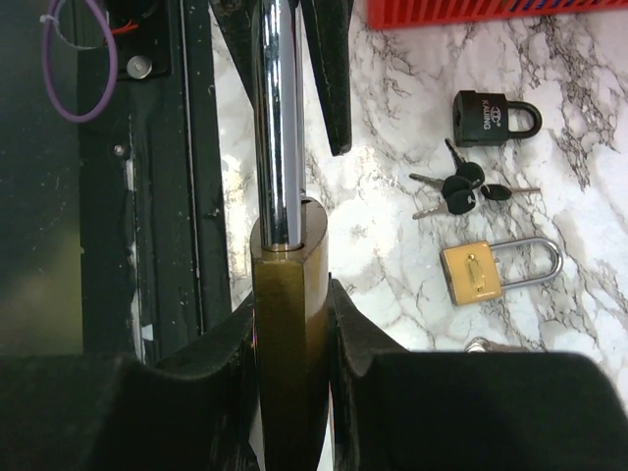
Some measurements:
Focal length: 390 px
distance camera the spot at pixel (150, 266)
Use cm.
41.2 centimeters
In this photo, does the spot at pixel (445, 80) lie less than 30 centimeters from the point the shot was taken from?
no
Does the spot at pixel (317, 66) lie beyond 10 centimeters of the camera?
no
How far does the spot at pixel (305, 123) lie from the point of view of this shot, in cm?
42.7 centimeters
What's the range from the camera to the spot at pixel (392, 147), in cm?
41.6 centimeters
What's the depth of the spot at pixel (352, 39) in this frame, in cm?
44.1 centimeters
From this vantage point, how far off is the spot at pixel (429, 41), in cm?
43.4 centimeters
